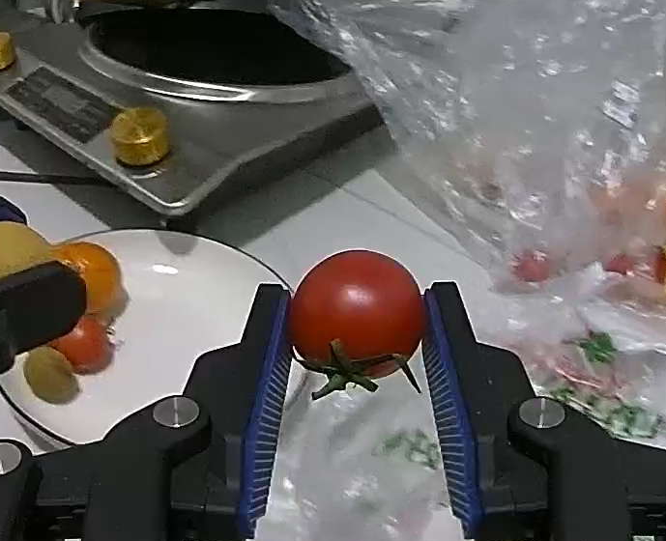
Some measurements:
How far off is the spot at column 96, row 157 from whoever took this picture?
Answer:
Around 37.6 cm.
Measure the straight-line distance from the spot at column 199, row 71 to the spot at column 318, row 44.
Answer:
It's about 12.9 cm.
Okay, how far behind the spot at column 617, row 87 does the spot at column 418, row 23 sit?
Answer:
The spot at column 418, row 23 sits 14.0 cm further back.
